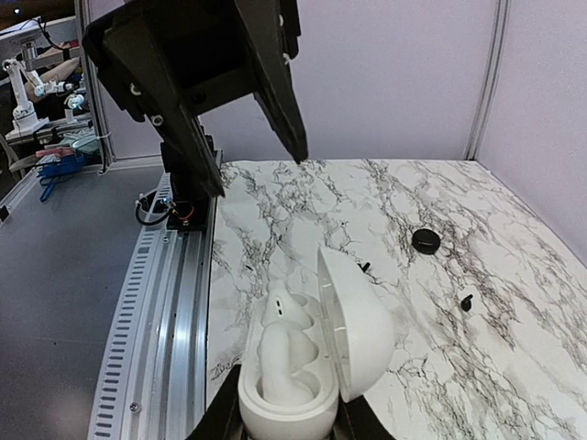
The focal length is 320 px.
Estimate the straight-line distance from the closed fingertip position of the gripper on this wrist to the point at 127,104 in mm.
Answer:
147

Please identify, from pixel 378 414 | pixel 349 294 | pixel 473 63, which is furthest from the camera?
pixel 473 63

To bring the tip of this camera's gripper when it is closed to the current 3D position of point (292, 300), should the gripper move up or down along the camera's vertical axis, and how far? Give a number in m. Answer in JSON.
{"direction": "up", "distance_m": 0.026}

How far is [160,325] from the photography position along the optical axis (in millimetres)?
351

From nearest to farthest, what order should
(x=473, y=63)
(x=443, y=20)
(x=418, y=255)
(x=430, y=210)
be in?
1. (x=418, y=255)
2. (x=430, y=210)
3. (x=443, y=20)
4. (x=473, y=63)

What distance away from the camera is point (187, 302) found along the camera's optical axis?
38.5 cm

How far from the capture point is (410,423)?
0.258 meters

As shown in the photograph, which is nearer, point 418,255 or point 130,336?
point 130,336

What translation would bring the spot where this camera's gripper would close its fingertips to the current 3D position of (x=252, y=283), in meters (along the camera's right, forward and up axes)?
(-0.045, 0.322, -0.036)

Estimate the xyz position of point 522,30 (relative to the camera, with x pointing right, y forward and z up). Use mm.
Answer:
(608, 552, 481)

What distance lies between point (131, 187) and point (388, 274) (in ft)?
1.736

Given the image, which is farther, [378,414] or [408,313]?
[408,313]

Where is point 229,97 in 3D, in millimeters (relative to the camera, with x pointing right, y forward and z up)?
(-30, 158, 64)

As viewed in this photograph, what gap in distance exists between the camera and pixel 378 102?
741 millimetres

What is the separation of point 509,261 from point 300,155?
527mm

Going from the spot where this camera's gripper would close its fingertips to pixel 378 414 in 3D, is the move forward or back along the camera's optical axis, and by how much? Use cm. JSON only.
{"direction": "forward", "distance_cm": 17.6}

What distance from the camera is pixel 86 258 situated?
0.440m

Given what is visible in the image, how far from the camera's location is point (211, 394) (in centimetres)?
28.5

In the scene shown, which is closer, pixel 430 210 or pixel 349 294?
pixel 349 294

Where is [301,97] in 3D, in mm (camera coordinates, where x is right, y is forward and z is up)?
(37, 710, 283)

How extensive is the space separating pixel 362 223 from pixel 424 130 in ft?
1.466

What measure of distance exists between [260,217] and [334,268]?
0.456 m

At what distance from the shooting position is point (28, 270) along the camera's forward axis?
0.402 meters

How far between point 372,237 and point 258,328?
0.438m

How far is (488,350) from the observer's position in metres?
0.321

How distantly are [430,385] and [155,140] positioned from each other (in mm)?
743

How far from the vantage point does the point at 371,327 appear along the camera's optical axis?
0.065 meters
